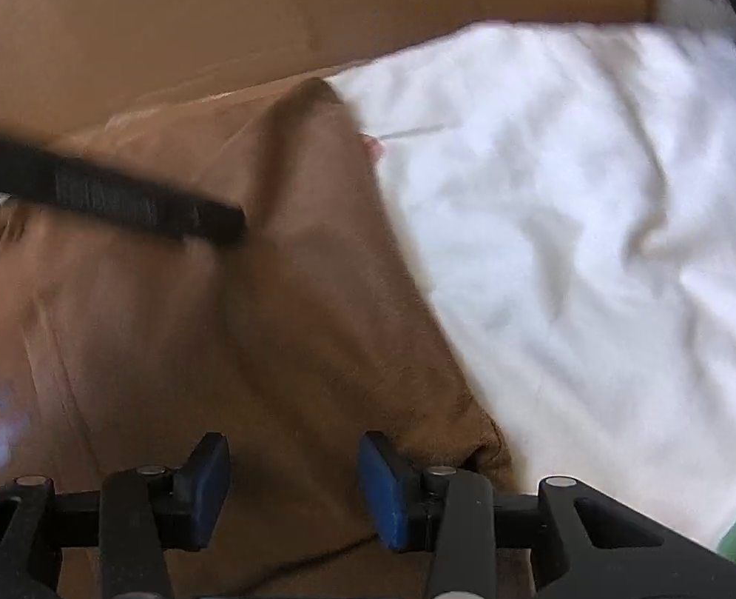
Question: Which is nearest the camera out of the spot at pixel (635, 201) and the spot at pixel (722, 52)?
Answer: the spot at pixel (635, 201)

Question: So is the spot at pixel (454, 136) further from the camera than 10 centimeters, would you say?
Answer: yes

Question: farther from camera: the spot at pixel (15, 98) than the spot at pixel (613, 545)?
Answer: yes

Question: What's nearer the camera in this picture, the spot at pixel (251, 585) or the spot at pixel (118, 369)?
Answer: the spot at pixel (251, 585)

